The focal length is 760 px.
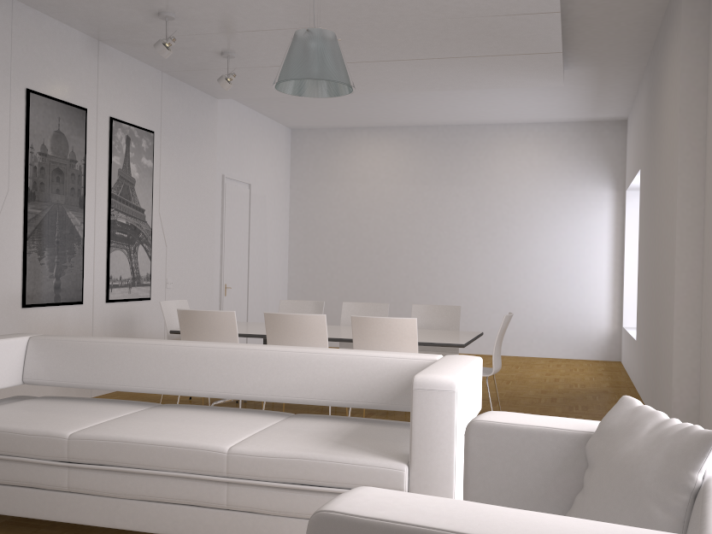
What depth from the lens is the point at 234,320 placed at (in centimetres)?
561

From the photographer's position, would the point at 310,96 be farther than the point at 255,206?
No

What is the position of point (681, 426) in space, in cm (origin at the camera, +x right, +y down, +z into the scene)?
(74, 36, 170)

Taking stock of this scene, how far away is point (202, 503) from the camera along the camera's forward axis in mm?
3125

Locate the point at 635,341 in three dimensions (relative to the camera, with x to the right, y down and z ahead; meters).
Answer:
(3.18, 0.85, 8.53)

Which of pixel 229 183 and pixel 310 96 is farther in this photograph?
pixel 229 183

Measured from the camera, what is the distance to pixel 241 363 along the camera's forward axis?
12.4ft

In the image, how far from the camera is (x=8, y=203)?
605 centimetres

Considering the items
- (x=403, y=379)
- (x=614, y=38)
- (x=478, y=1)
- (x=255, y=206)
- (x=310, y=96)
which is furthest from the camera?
(x=255, y=206)

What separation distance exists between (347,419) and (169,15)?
409cm

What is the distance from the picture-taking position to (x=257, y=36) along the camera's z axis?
6.84 m

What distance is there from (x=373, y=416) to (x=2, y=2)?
4429 mm

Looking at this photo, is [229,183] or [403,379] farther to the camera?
[229,183]

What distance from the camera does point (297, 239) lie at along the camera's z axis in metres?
12.3

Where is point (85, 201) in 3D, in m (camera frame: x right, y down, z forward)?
(-2.46, -0.60, 6.98)

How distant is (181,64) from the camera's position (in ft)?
25.8

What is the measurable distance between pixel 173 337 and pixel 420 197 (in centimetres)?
591

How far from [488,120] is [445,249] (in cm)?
205

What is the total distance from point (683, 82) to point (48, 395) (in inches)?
222

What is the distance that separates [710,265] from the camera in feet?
16.4

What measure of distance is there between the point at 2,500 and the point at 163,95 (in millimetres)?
5658

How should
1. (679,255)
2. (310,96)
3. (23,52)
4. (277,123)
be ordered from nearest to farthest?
(310,96), (679,255), (23,52), (277,123)

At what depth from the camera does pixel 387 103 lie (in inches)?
404
